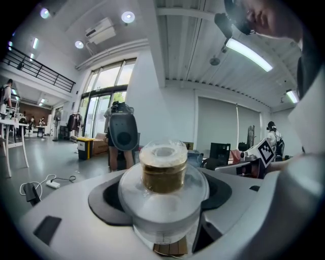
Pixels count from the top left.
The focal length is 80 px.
point (x=152, y=74) distance from viewpoint:
2.38 meters
real distance point (x=232, y=133) to point (x=101, y=73):
7.00 meters
range to point (x=232, y=133):
2.09 meters
point (x=205, y=91) camera range:
2.18 meters
point (x=186, y=85) / point (x=149, y=84) distance:
1.22 meters
point (x=186, y=85) distance to camera:
2.15 meters
measured distance point (x=205, y=91) to point (x=152, y=74):
1.93 meters
point (x=149, y=84) compared to point (x=101, y=73), nearer:
Point (x=149, y=84)
